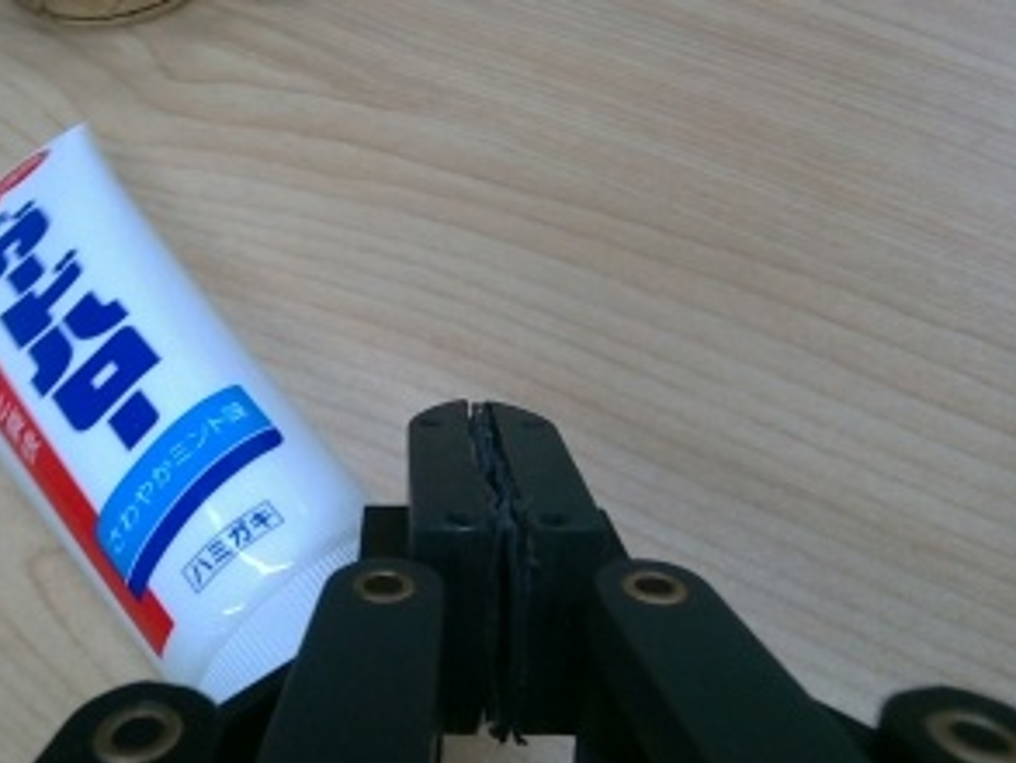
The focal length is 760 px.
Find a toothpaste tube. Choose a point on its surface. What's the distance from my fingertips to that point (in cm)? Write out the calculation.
Where the fingertips would meet: at (470, 459), depth ~ 11.2 cm
Toothpaste tube: at (102, 407), depth ~ 12.2 cm
Ahead = object depth - fingertip depth = 12.2 - 11.2 = 1.0 cm
Right of the fingertips ~ -5.9 cm
Down from the fingertips ~ -0.8 cm
Straight-line distance = sqrt(ahead**2 + right**2 + down**2) = sqrt(1.0**2 + (-5.9)**2 + (-0.8)**2) = 6.0 cm
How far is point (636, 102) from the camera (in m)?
0.183
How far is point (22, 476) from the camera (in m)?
0.132
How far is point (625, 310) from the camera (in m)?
0.157
